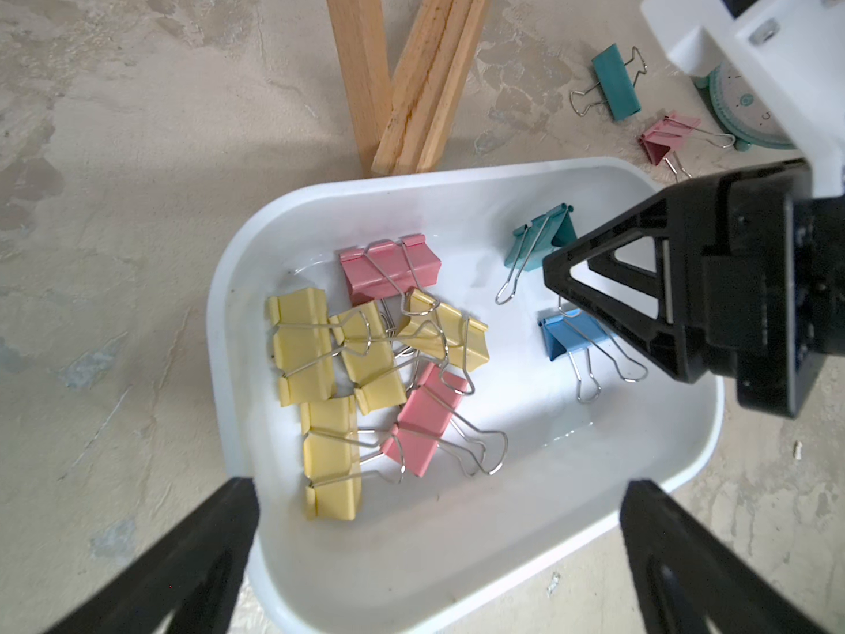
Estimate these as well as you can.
Q1. Which border of the image, right or left, is farther from the blue clip at <558, 337>?
A1. Left.

Q2. To put the blue clip at <558, 337> dead centre, is aiming the camera a bit more to the right the correct fix?
A2. Yes.

